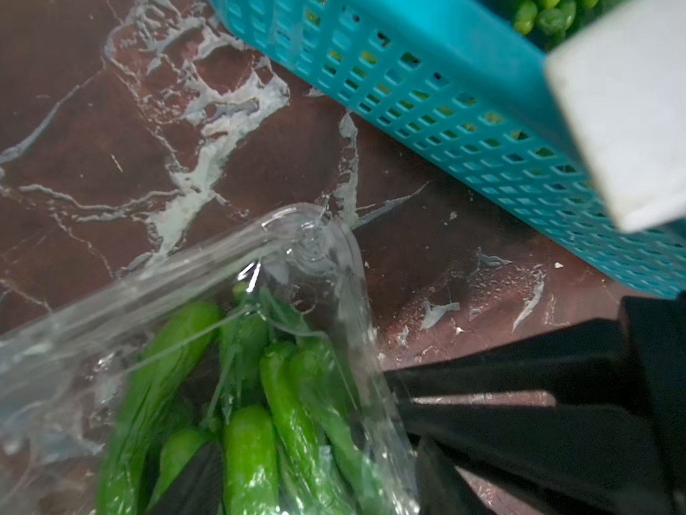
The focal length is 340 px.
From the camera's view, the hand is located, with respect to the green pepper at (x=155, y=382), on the right.
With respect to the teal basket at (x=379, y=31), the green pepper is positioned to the left in the frame.
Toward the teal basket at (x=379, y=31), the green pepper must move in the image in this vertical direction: up.
